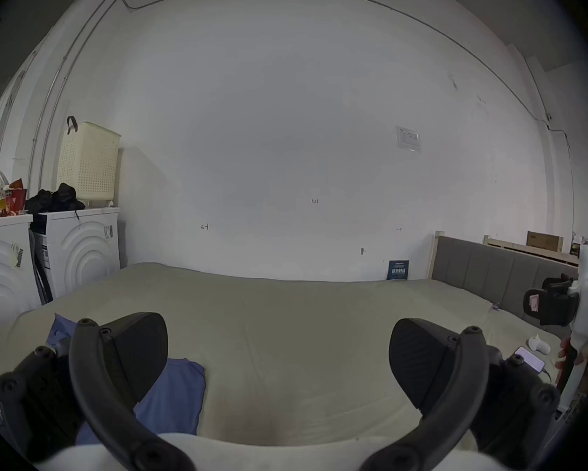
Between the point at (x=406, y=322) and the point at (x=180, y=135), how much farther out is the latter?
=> 941 mm
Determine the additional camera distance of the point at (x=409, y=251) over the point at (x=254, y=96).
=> 247 mm
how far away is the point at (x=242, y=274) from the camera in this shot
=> 1179 mm
